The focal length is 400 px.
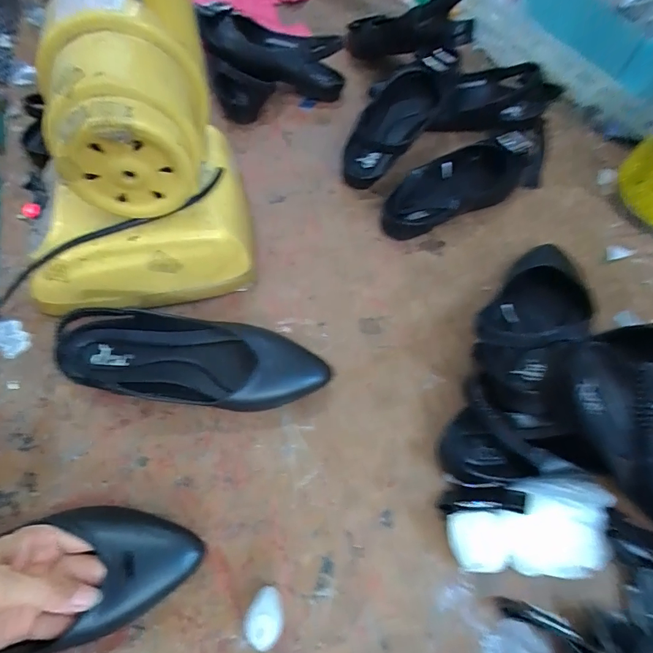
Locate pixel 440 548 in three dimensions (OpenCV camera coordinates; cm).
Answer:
(9.1, 17.7, 31.8)

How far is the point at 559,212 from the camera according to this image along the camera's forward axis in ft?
1.649

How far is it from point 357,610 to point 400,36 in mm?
677

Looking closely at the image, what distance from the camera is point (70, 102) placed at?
266 mm

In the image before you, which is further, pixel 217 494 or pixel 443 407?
pixel 443 407

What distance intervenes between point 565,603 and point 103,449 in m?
0.391

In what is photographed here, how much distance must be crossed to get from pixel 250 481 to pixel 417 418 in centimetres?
15.8

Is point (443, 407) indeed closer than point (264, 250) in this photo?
Yes

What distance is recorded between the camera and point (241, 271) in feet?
1.328

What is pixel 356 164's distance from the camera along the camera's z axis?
1.659 feet

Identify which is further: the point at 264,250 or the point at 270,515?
the point at 264,250

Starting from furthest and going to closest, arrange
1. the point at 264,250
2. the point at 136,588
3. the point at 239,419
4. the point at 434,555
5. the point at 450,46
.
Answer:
the point at 450,46 → the point at 264,250 → the point at 239,419 → the point at 434,555 → the point at 136,588

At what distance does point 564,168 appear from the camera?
20.76 inches

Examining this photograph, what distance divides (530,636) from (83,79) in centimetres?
50.5

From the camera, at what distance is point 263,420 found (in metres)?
0.361

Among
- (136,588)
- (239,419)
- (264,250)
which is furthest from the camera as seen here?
(264,250)

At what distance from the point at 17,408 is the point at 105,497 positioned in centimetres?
11.7

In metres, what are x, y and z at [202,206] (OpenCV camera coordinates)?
(-0.115, -0.112, 0.372)

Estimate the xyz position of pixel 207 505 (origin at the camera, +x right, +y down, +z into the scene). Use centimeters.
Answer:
(-9.7, 14.5, 32.5)

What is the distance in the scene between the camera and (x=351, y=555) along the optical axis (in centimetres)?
31.6

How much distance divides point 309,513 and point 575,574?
206 millimetres

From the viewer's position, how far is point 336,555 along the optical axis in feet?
1.034

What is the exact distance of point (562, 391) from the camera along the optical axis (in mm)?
304
